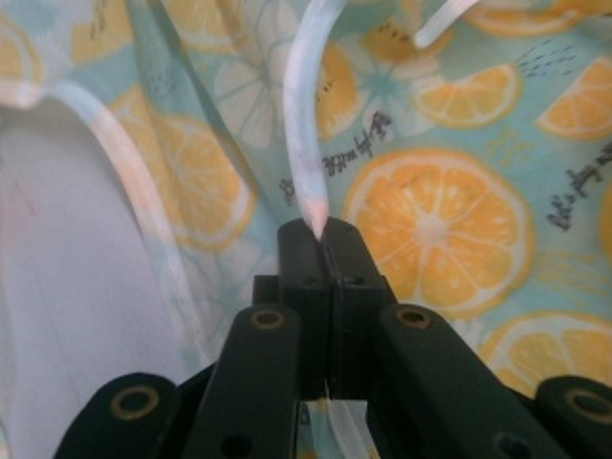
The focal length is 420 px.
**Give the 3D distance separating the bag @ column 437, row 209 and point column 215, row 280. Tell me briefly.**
Straight line: 6.8 cm.

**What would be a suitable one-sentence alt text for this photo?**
A black gripper pinches a white cord-like strip in front of pale blue-green fabric printed with orange citrus slices.

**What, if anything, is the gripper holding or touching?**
A white cord-like strip

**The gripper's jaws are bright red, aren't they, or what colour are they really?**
Black

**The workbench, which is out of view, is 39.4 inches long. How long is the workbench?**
39.4 inches

